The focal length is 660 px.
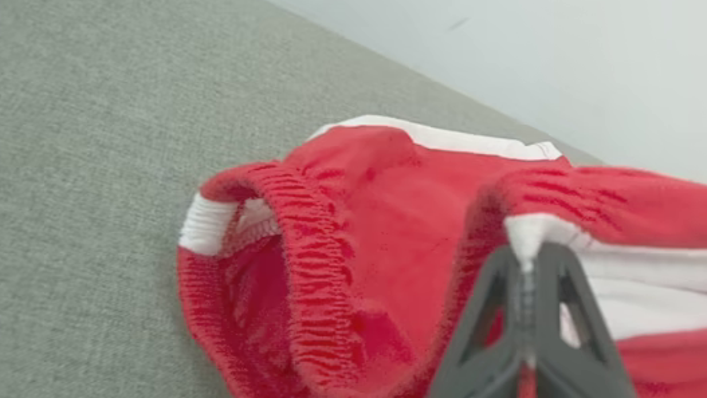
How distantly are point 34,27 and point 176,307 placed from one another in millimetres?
136

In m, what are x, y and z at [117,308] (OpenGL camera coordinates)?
(-0.066, -0.032, -0.205)

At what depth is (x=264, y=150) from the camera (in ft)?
0.95

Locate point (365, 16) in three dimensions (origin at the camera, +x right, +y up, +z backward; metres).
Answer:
(0.013, 0.164, -0.605)

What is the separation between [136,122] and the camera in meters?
0.27

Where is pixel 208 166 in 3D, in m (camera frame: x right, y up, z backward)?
(-0.053, 0.012, -0.266)

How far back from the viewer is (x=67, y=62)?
0.28 metres

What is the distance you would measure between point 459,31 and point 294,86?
0.32 meters

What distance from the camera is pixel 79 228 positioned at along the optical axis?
0.22 metres

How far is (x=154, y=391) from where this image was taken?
7.54 inches

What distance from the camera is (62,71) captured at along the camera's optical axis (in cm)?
26.9

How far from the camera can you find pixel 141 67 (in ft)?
0.97

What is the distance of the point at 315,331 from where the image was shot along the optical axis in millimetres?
187

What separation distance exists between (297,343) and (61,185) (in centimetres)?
9.5

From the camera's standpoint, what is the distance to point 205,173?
26.2 cm
